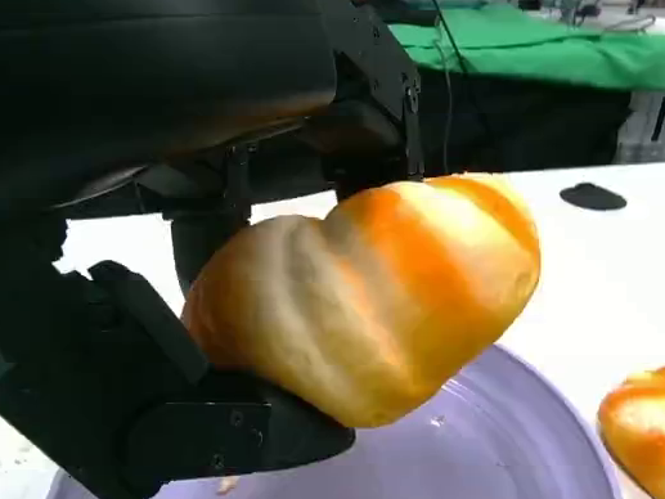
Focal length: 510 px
[INFO] distance from camera to the plate floor seen at (493, 482): 20.2 centimeters
[INFO] the spot at pixel (560, 322) depth: 29.9 centimeters
[INFO] the spot at pixel (609, 407) to the plate floor seen at (493, 482) straight line: 6.1 centimeters
[INFO] the spot at pixel (539, 477) z-depth: 19.6 centimeters
[INFO] distance camera to the spot at pixel (609, 407): 21.4 centimeters
